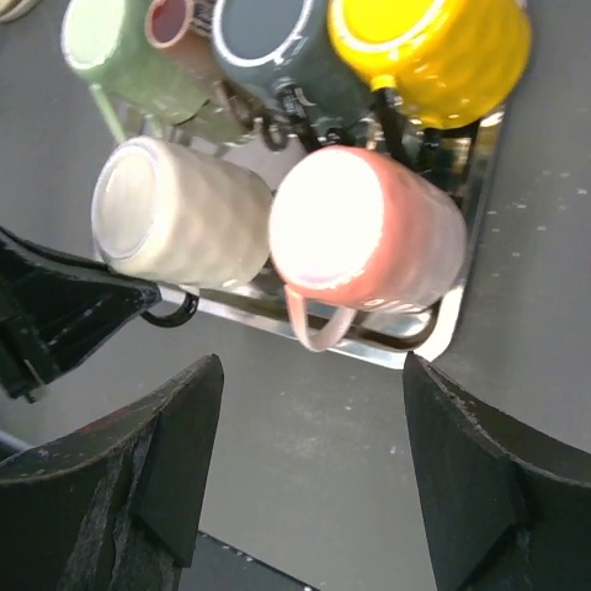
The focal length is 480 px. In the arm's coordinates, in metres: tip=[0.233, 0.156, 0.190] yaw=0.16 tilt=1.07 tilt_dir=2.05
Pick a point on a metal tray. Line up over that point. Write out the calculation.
Metal tray: pixel (378, 339)
Where the gripper would land: (455, 359)
Offset right in the image ≈ -0.052 m
Offset up in the image ≈ 0.012 m
Image right, in the arm's axes = (cos(yaw), sin(yaw)) = (cos(0.16), sin(0.16)) = (0.987, 0.159)
Image up, in the arm's axes = (-sin(yaw), cos(yaw)) = (-0.159, 0.987)
Move = offset right * image right + offset up * image up = -0.052 * (0.987, 0.159) + 0.012 * (-0.159, 0.987) = (-0.053, 0.004) m
Target = tip + move = (0.233, 0.156) + (-0.053, 0.004) = (0.180, 0.160) m
Length of the move = sqrt((-0.053)^2 + 0.004^2) = 0.053 m
Lined up to begin with (within 0.02 m)? 0.053 >= 0.02, so no
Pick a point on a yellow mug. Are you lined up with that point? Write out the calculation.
Yellow mug: pixel (452, 56)
Where the gripper would land: (455, 359)
Offset right in the image ≈ 0.023 m
Offset up in the image ≈ 0.150 m
Image right, in the arm's axes = (cos(yaw), sin(yaw)) = (cos(0.16), sin(0.16)) = (0.987, 0.159)
Image up, in the arm's axes = (-sin(yaw), cos(yaw)) = (-0.159, 0.987)
Move = offset right * image right + offset up * image up = 0.023 * (0.987, 0.159) + 0.150 * (-0.159, 0.987) = (-0.001, 0.152) m
Target = tip + move = (0.233, 0.156) + (-0.001, 0.152) = (0.232, 0.308) m
Length of the move = sqrt((-0.001)^2 + 0.152^2) = 0.152 m
Lined up (within 0.02 m)? 0.152 >= 0.02, so no
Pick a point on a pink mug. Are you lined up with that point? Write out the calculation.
Pink mug: pixel (367, 237)
Where the gripper would land: (455, 359)
Offset right in the image ≈ -0.015 m
Offset up in the image ≈ 0.058 m
Image right, in the arm's axes = (cos(yaw), sin(yaw)) = (cos(0.16), sin(0.16)) = (0.987, 0.159)
Image up, in the arm's axes = (-sin(yaw), cos(yaw)) = (-0.159, 0.987)
Move = offset right * image right + offset up * image up = -0.015 * (0.987, 0.159) + 0.058 * (-0.159, 0.987) = (-0.024, 0.055) m
Target = tip + move = (0.233, 0.156) + (-0.024, 0.055) = (0.209, 0.211) m
Length of the move = sqrt((-0.024)^2 + 0.055^2) = 0.060 m
Lined up (within 0.02 m)? 0.060 >= 0.02, so no
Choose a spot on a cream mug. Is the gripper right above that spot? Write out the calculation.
Cream mug: pixel (181, 214)
Where the gripper would land: (455, 359)
Offset right in the image ≈ -0.120 m
Offset up in the image ≈ 0.079 m
Image right, in the arm's axes = (cos(yaw), sin(yaw)) = (cos(0.16), sin(0.16)) = (0.987, 0.159)
Image up, in the arm's axes = (-sin(yaw), cos(yaw)) = (-0.159, 0.987)
Move = offset right * image right + offset up * image up = -0.120 * (0.987, 0.159) + 0.079 * (-0.159, 0.987) = (-0.131, 0.059) m
Target = tip + move = (0.233, 0.156) + (-0.131, 0.059) = (0.102, 0.215) m
Length of the move = sqrt((-0.131)^2 + 0.059^2) = 0.144 m
Lined up (within 0.02 m)? 0.144 >= 0.02, so no
